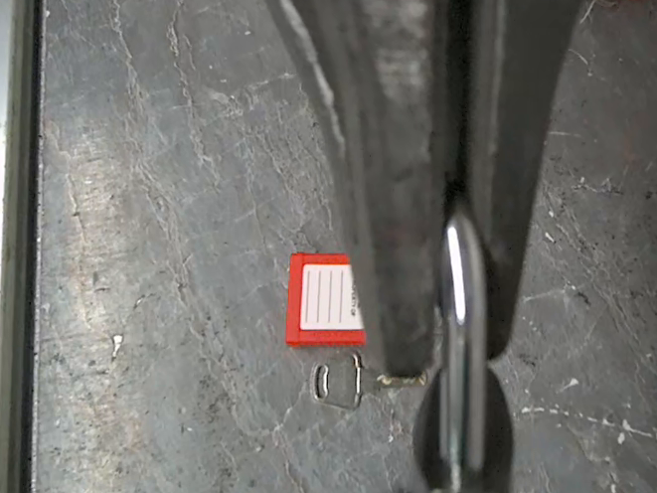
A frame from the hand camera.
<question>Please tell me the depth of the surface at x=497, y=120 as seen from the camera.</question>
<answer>7.3 cm.</answer>
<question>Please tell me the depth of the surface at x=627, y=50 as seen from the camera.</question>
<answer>35.2 cm.</answer>
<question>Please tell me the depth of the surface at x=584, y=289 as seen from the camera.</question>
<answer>32.7 cm.</answer>
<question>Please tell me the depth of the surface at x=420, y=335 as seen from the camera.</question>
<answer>8.1 cm.</answer>
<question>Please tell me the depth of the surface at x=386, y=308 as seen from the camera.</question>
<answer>8.0 cm.</answer>
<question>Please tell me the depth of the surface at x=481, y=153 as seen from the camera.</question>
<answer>7.6 cm.</answer>
